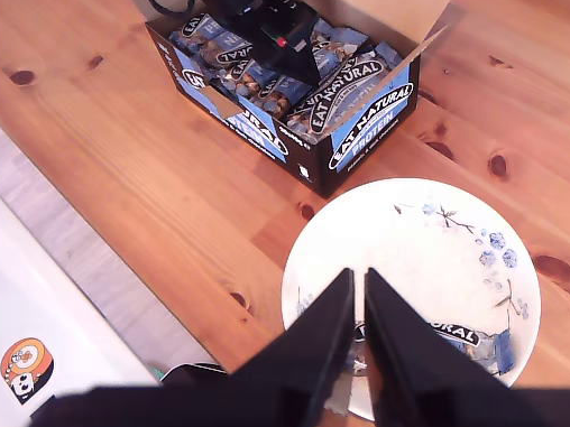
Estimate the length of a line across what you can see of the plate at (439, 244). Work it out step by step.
Real span ≈ 19.1 cm
Opposite edges: (299, 238), (540, 300)
Span in pixels = √((540 - 299)² + (300 - 238)²) = 249 px
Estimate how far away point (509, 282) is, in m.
0.402
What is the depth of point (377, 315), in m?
0.103
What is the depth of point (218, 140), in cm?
52.6
